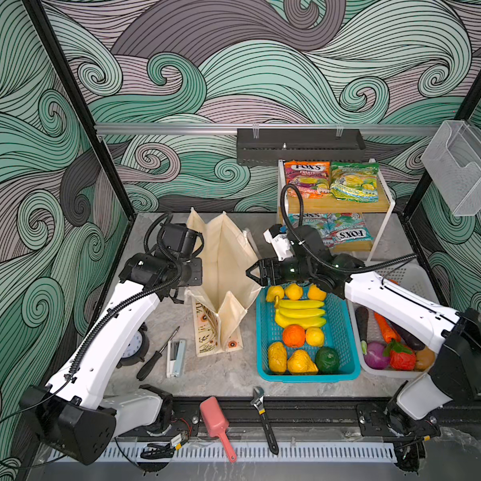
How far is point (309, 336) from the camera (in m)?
0.84
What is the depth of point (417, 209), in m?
1.22
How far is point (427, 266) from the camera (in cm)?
113.1
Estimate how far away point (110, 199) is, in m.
1.12
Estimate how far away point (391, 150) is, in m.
1.05
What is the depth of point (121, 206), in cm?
120.3
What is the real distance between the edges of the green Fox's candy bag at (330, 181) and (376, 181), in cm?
12.1
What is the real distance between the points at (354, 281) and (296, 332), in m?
0.36
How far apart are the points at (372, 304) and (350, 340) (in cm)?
30.1
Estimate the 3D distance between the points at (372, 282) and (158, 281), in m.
0.38
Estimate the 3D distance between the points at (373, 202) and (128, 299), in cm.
63.1
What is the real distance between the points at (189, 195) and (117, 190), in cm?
28.0
